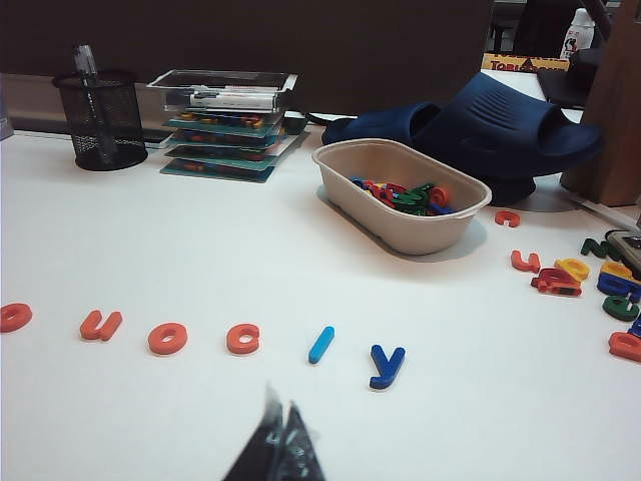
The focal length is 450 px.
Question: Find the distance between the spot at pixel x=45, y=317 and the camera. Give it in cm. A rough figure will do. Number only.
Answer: 33

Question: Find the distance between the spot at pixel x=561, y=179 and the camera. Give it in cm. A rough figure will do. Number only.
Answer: 55

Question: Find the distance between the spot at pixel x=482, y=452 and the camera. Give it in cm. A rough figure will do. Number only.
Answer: 25

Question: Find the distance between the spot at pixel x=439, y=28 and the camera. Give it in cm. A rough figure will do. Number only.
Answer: 61

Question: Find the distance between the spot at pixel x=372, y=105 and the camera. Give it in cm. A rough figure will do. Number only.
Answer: 68

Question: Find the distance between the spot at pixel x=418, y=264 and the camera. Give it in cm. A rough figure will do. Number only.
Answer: 40

